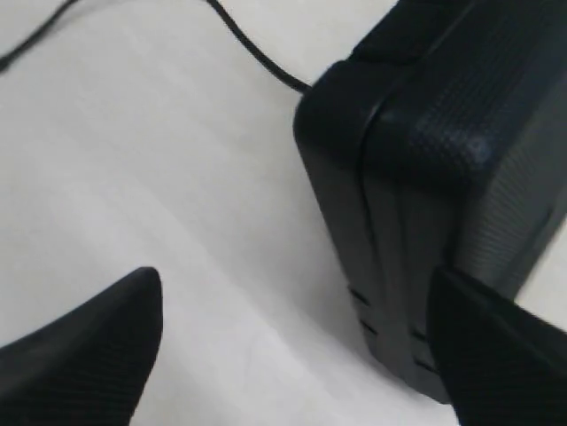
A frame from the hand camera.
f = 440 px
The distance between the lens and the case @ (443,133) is 9.8 centimeters.
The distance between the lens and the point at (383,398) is 27.6 centimeters.
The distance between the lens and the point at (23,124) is 34.5 centimeters.
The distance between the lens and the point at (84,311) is 9.0 centimeters.
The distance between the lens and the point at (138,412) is 26.6 centimeters.
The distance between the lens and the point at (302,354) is 28.5 centimeters.
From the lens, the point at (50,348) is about 7.4 centimeters away.
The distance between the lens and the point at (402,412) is 27.3 centimeters.
